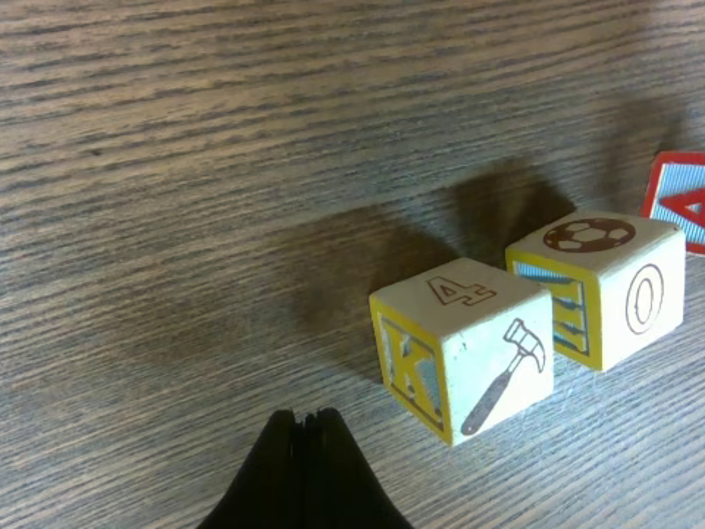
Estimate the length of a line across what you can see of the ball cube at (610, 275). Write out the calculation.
Actual size ≈ 4.0 cm
Opposite edges: (573, 213), (651, 342)
Apparent size = √((651 - 573)² + (342 - 213)²) = 151 px
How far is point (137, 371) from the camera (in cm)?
10.3
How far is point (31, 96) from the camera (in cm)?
8.3
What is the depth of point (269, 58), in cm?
9.7
